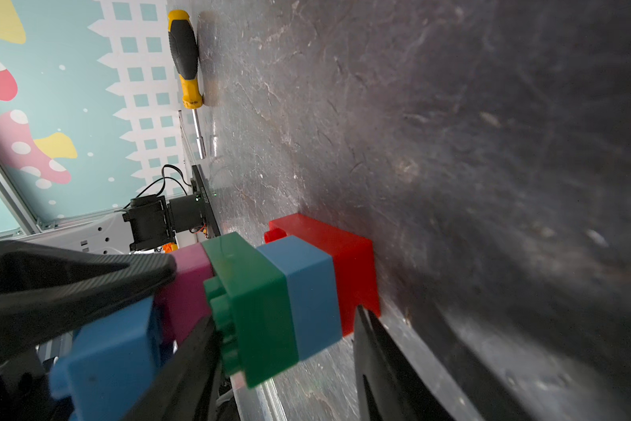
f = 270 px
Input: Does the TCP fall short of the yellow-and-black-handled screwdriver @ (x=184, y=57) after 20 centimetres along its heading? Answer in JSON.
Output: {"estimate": true}
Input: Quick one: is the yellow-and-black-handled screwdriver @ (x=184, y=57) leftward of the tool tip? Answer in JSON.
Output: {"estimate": true}
